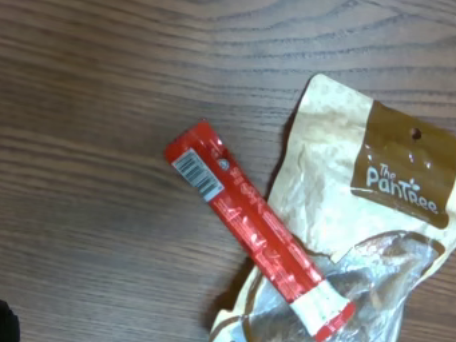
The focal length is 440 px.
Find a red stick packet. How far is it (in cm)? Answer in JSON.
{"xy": [197, 155], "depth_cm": 27.0}
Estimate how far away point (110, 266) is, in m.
0.288
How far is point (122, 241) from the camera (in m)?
0.284
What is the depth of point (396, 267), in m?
0.286
